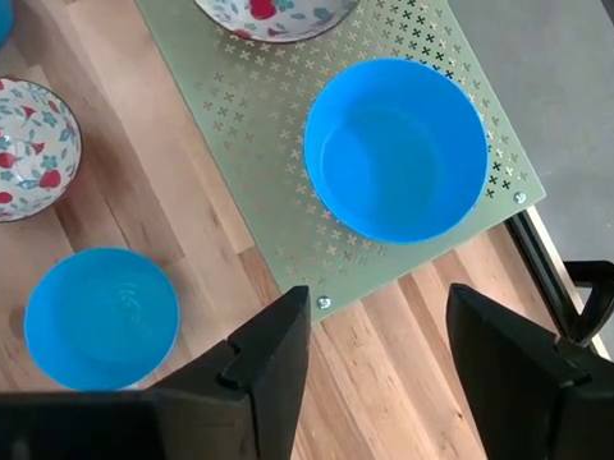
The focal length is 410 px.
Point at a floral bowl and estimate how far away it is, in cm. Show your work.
Location: (1, 125)
Edge pixels: (4, 78), (4, 221)
Size in pixels = 221 - 78 = 143 px
True size ≈ 12.0 cm
Depth = focal length · true size / size in pixels = 410 · 12.0 / 143 = 34.4 cm
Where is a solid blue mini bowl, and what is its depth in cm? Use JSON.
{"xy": [101, 318], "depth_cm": 37.6}
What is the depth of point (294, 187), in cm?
29.0
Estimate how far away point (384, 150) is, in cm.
30.2
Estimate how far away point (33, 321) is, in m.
0.336
